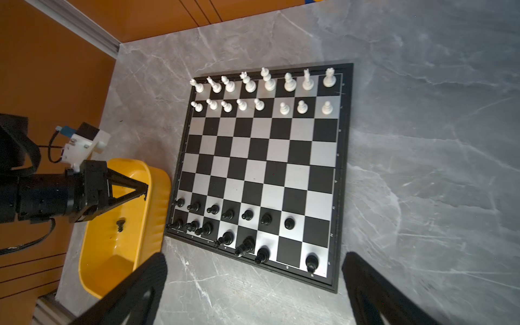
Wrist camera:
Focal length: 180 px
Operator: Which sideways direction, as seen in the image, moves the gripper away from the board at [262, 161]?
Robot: left
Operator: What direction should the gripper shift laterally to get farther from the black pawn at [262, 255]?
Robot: left
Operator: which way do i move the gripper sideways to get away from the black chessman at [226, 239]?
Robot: right
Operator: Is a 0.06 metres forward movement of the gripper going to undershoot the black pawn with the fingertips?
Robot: yep
